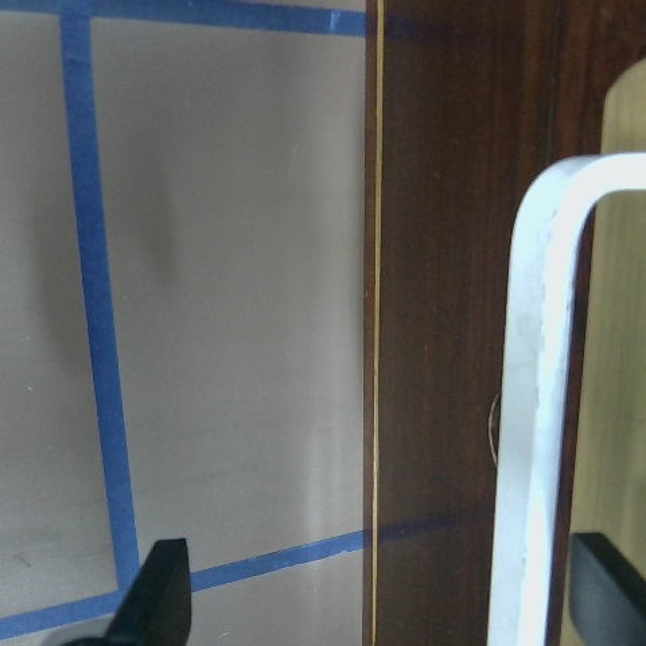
Query: Do I correct left or right to get aligned with the white metal handle @ column 560, row 198? Reply in plain English.
Result: With the gripper as reference, the white metal handle @ column 560, row 198 sits to the right.
Query: Wrist camera view: which way, up or down, to aim the gripper at the white metal handle @ column 560, row 198? Reply in plain English.
Result: In the camera picture, the vertical way to aim at the white metal handle @ column 560, row 198 is up.
